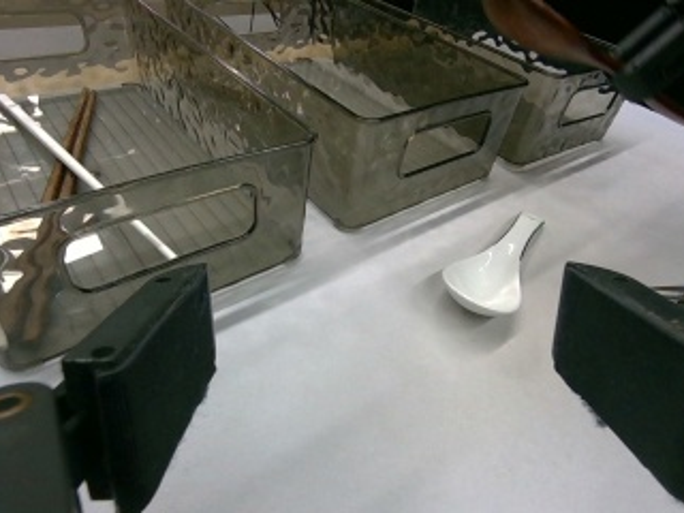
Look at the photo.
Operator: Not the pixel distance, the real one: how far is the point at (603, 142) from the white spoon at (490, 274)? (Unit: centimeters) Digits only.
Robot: 27.7
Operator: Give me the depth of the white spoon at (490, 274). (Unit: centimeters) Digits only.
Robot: 26.2
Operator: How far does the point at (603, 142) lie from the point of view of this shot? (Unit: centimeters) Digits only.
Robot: 44.4
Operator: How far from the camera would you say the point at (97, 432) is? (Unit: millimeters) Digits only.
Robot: 65
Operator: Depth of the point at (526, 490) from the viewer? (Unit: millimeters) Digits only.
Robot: 182
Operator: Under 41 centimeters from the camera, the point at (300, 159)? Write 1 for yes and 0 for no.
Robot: 1
